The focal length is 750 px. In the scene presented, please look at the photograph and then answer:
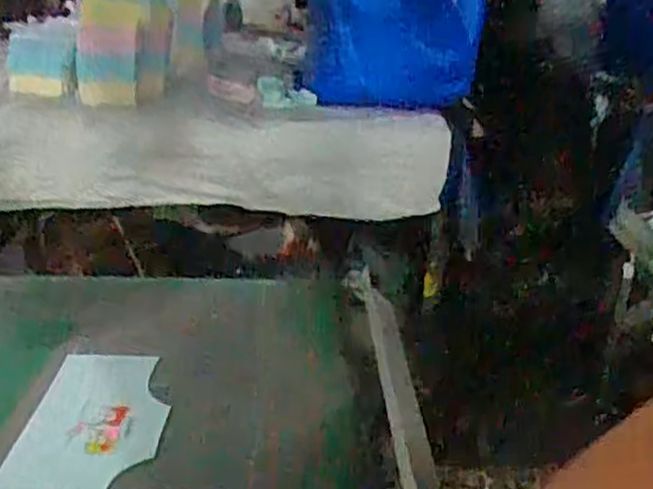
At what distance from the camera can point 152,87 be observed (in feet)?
7.088

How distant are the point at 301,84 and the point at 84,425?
144.6cm

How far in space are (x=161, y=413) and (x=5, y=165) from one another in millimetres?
1277

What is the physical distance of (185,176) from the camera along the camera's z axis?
189.0 centimetres

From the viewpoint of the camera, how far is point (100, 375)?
0.848 m

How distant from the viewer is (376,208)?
6.520 ft

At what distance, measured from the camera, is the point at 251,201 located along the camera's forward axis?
73.21 inches

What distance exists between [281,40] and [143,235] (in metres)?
0.802

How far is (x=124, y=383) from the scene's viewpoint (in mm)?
845

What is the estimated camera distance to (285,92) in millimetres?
2053

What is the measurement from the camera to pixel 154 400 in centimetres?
83.3

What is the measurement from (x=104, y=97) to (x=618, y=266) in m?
1.322

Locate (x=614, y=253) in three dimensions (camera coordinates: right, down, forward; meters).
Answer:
(0.529, 0.017, 1.345)

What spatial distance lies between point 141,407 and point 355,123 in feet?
3.812

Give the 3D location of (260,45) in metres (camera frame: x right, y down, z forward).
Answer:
(-0.208, -0.639, 2.558)

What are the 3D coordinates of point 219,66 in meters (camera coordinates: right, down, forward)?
(-0.306, -0.513, 2.301)

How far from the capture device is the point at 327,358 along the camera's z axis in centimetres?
100.6
